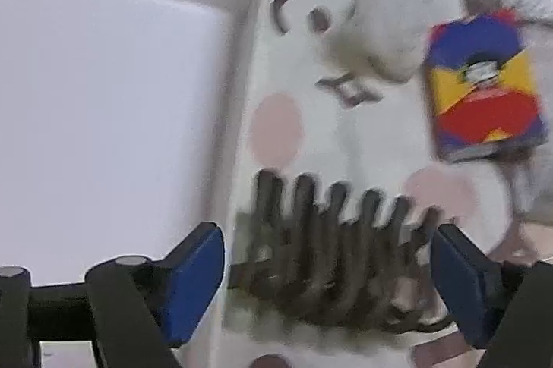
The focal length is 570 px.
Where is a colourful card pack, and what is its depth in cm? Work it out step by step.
Pixel: (480, 68)
Opposite edges: (430, 96), (532, 75)
Span in pixels = sqrt((532 - 430)^2 + (96 - 75)^2) = 104 px
Real span ≈ 6.3 cm
Distance from the camera = focal length * real span / span in pixels = 570 * 6.3 / 104 = 34.5 cm
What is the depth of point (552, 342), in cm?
7.3
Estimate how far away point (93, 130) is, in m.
0.27
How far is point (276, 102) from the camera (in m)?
0.31
